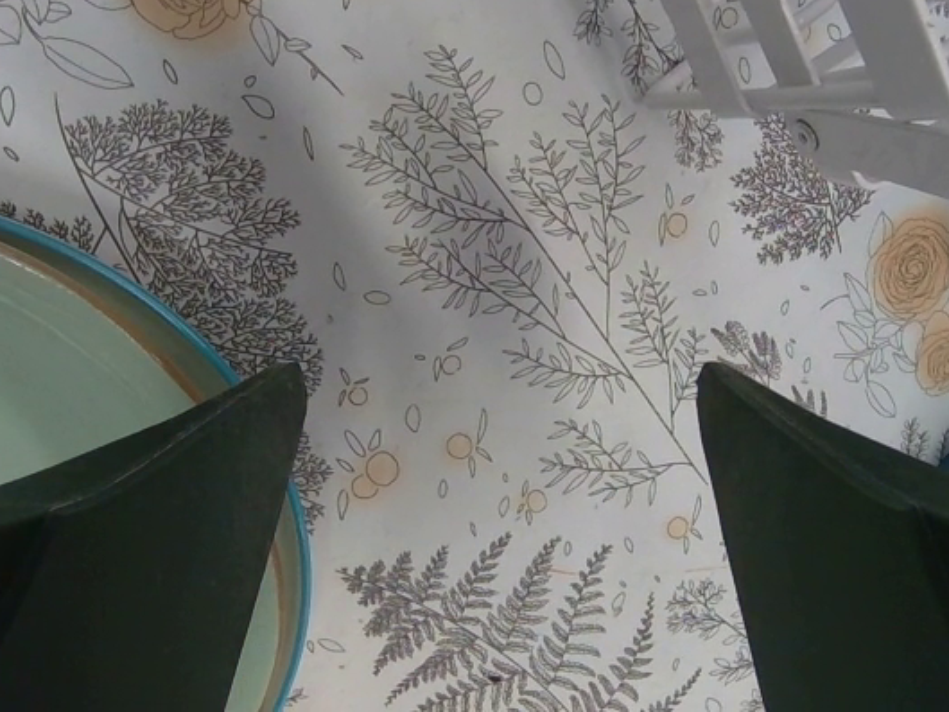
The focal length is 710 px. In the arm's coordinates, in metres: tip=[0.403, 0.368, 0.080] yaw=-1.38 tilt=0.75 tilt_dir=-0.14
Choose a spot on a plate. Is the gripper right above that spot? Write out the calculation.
Plate: pixel (119, 352)
Going straight down, the gripper lands at: (440, 321)
Gap right in the image ≈ -0.079 m
Gap up in the image ≈ 0.003 m
Image right, in the arm's axes = (cos(yaw), sin(yaw)) = (cos(-1.38), sin(-1.38)) = (0.190, -0.982)
Image up, in the arm's axes = (-sin(yaw), cos(yaw)) = (0.982, 0.190)
Move = gap right * image right + gap up * image up = -0.079 * (0.190, -0.982) + 0.003 * (0.982, 0.190) = (-0.012, 0.078) m
Goal = tip + move = (0.403, 0.368) + (-0.012, 0.078) = (0.391, 0.446) m
Length of the move = sqrt((-0.012)^2 + 0.078^2) = 0.079 m
Lined up (within 0.02 m)? 0.079 >= 0.02, so no
